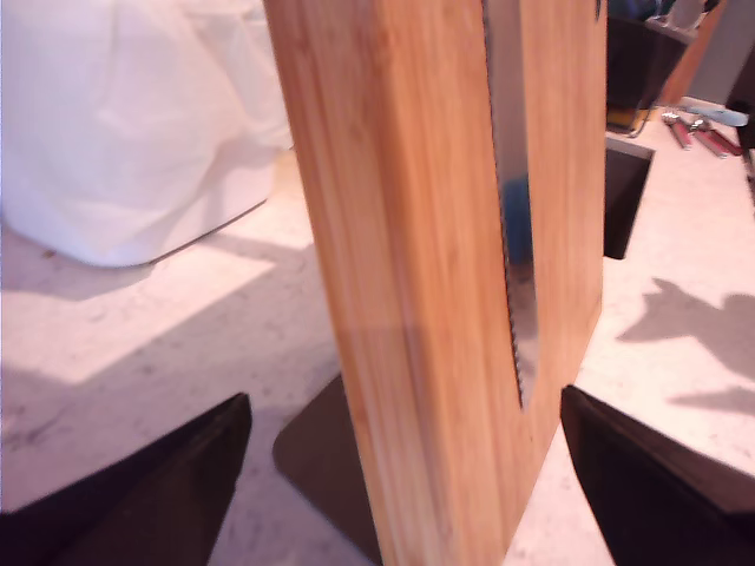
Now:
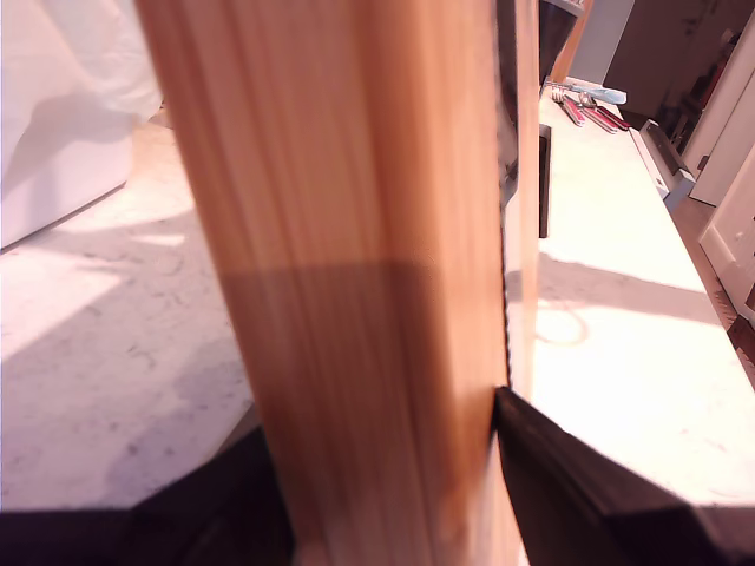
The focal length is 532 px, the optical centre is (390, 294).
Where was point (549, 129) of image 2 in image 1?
[653, 152]
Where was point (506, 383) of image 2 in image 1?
moved
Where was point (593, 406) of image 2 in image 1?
[630, 406]
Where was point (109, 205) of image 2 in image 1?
[255, 216]
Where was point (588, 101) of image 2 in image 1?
[701, 124]
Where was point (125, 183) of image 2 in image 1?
[267, 199]
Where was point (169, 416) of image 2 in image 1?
[290, 372]
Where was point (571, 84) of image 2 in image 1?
[687, 105]
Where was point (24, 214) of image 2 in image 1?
[200, 221]
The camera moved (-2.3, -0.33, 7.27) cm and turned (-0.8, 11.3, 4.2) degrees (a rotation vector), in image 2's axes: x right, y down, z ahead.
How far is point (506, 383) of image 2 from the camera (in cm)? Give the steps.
Match in image 1: it moved, so can't triangulate
Depth: about 13.9 cm
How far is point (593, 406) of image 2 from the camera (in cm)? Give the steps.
Match in image 1: (630, 406)
Lens distortion: small
Corrected for the turn = (630, 406) rotated by (0.8, -11.3, -4.2) degrees = (519, 378)
Parallax in x = 519 - 593 = -74 px
Pixels from centre = 519 - 390 = 129 px
Depth = (focal length * move right - pixels from centre * move ahead) / parallax = (532 * (-2.3) - 129 * 7.27) / (-74) = (-1223.6 - 937.83) / (-74) = -2161.43 / (-74) = 29.2 cm
